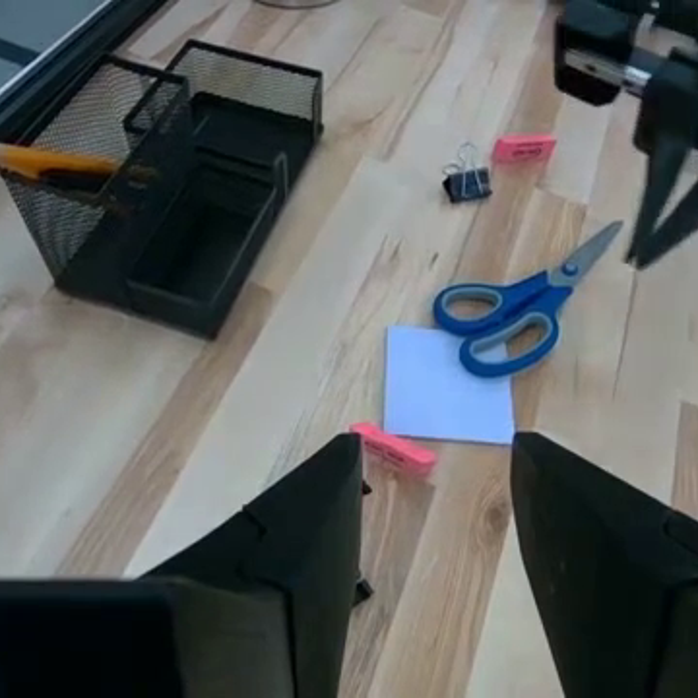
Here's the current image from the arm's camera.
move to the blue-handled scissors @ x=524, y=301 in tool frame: Right by 81 mm, then down by 52 mm, then forward by 303 mm
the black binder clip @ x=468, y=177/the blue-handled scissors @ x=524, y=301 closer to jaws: The blue-handled scissors
